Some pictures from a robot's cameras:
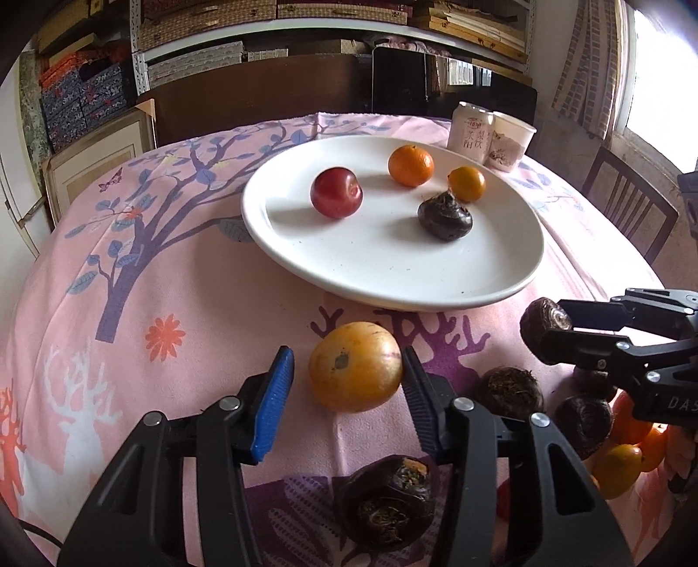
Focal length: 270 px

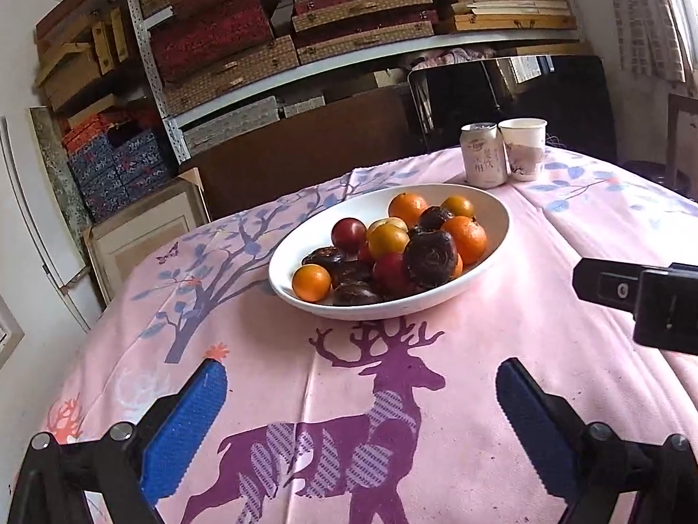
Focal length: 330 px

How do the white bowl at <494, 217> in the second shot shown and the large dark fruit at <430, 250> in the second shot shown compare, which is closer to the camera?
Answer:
The large dark fruit.
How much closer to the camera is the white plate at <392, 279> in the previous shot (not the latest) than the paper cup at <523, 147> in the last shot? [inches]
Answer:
9 inches.
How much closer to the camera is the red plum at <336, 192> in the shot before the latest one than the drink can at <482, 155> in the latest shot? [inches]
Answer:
9 inches.
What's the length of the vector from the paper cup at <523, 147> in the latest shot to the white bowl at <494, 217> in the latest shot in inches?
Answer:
Around 7 inches.
